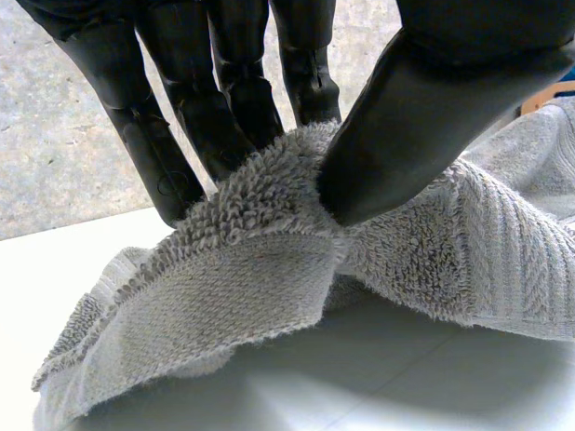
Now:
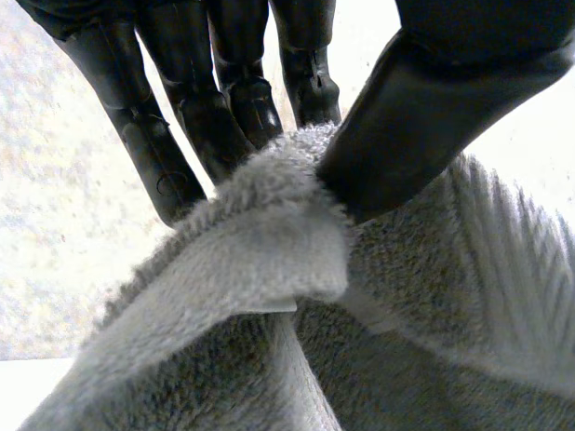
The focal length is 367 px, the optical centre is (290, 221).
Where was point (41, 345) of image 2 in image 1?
[7, 225]
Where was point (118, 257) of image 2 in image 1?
[45, 126]
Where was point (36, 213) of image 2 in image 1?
out of view
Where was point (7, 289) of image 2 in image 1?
out of view
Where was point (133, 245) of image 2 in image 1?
[56, 111]
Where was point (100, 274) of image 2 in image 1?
[34, 146]
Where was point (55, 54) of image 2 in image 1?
out of view
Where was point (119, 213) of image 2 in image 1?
[25, 79]
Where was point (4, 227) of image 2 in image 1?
out of view
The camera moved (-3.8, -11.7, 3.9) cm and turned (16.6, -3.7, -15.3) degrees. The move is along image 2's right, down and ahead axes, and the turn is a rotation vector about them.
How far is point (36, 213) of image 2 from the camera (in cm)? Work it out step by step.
Match in image 1: out of view, so can't triangulate
Depth by eye ≈ 48.1 cm
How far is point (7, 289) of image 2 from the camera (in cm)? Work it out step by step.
Match in image 1: out of view, so can't triangulate
Depth by eye ≈ 47.3 cm
